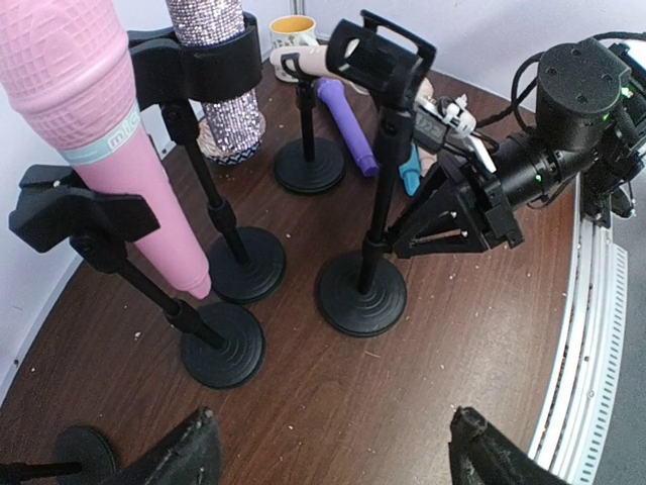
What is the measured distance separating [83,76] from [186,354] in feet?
1.206

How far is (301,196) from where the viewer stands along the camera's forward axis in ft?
1.642

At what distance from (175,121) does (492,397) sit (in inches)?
17.30

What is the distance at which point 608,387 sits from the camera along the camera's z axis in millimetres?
356

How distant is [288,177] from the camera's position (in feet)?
1.628

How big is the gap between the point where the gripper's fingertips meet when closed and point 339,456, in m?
0.305

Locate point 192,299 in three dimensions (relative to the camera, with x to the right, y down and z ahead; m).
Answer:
(-0.186, 0.062, 0.425)

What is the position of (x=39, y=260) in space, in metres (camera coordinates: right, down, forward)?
(-0.458, 0.012, 0.398)

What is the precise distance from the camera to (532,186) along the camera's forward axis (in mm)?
233

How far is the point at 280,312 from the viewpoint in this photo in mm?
419

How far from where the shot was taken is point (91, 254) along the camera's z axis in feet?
0.523

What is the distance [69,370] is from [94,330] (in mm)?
74

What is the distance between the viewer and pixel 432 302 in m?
0.426

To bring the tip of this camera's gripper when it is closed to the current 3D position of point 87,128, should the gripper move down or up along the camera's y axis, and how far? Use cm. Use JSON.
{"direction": "up", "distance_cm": 9.2}

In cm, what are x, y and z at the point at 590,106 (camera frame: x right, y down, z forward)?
(15.4, -8.7, 15.0)

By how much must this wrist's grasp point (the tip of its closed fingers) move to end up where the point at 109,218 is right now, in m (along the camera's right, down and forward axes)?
(-0.096, -0.067, 0.031)

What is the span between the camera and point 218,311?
401 millimetres

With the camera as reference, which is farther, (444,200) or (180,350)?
(180,350)

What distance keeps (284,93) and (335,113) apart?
14.4 cm

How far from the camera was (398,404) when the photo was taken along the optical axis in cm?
36.8

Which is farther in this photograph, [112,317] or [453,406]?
[112,317]

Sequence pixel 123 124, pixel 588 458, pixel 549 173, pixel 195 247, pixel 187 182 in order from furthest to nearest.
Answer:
pixel 187 182 → pixel 588 458 → pixel 549 173 → pixel 195 247 → pixel 123 124

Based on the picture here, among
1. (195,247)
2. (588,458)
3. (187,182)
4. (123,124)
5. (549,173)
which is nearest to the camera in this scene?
(123,124)

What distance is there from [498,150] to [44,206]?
301 millimetres

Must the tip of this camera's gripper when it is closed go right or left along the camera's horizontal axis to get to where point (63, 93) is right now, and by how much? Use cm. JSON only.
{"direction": "left", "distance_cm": 7.8}

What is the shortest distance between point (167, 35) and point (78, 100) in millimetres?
116
